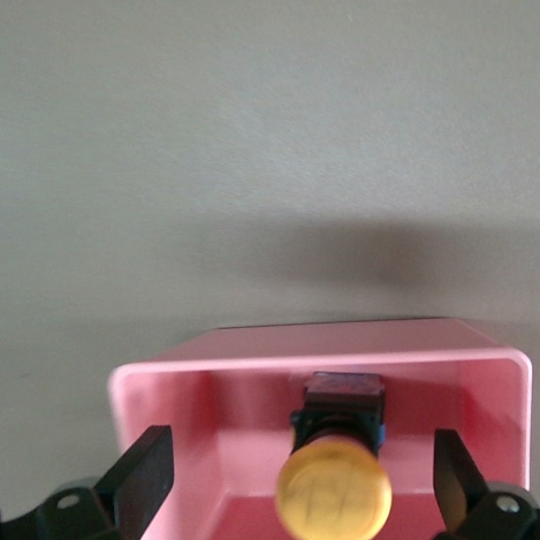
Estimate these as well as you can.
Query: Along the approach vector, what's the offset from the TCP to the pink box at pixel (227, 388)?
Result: 6.3 centimeters
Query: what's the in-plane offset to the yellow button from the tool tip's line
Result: 1.0 centimeters right, 0.8 centimeters down
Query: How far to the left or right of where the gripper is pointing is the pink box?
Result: 4.4 centimeters left
